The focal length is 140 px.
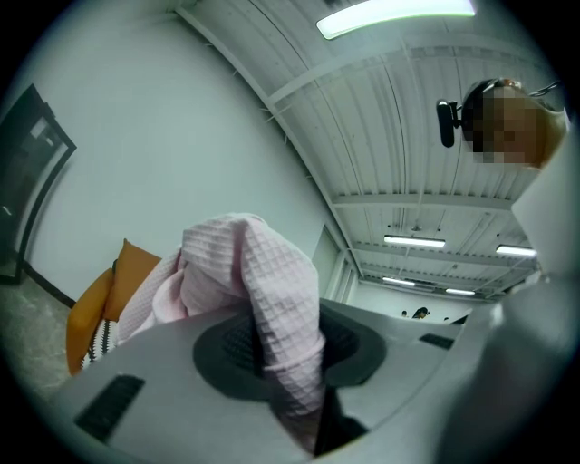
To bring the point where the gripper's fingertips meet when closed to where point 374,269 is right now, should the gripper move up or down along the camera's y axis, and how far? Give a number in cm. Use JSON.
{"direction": "down", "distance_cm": 114.0}

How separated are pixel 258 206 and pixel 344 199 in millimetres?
1543

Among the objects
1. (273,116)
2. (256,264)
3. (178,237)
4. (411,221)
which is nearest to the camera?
(256,264)

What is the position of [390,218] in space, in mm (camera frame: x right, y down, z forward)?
(1845, -248, 2196)

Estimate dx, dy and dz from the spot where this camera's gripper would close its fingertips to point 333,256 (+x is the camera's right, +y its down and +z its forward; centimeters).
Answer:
(105.8, 56.3, 318.0)

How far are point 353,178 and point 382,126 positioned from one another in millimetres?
872

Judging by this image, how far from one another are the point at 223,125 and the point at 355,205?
213.8 cm

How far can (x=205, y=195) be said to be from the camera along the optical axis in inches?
40.71

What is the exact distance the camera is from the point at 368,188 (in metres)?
1.95

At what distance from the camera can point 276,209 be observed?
164.9cm

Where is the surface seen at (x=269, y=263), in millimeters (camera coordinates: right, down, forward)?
(-11, 17, 74)

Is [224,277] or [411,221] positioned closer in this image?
[224,277]

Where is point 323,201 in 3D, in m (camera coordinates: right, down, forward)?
(0.635, -0.577, 2.497)

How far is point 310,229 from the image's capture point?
86.53 inches

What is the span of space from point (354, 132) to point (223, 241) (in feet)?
6.38

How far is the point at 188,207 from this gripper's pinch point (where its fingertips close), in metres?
1.20

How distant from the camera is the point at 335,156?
175.2 centimetres

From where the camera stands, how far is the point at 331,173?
204.4 centimetres

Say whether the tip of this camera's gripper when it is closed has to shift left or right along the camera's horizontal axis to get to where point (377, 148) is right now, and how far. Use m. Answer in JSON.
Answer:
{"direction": "right", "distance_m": 1.076}

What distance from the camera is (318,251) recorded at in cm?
274.5

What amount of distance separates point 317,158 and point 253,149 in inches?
40.08

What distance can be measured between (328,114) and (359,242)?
2.97m

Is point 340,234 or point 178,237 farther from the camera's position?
point 340,234

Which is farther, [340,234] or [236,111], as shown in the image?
[340,234]

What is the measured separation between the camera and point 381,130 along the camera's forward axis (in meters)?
1.17

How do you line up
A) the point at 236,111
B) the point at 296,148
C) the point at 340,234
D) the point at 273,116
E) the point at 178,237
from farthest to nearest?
the point at 340,234 → the point at 296,148 → the point at 273,116 → the point at 236,111 → the point at 178,237

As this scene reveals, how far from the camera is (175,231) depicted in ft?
2.87
